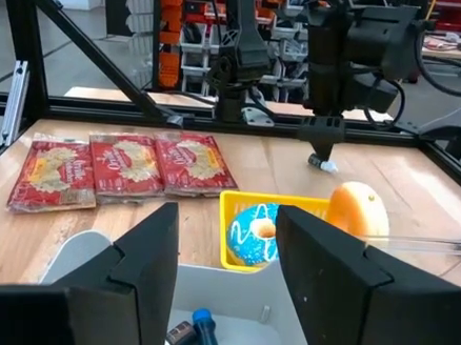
The small bottle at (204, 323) doesn't move. Which direction in the frame, up or down, does the orange doughnut have to travel to reach it?
down
Toward the orange doughnut: must the small bottle shift left or right in the frame?
right
Would the blue-iced donut be to the left of the fingers in this picture?
no
moving the gripper 8.2 cm forward: do the fingertips end up short of the blue-iced donut?
yes
Does the small bottle need to move down or up in the image so that it reaches the blue-iced donut?
up
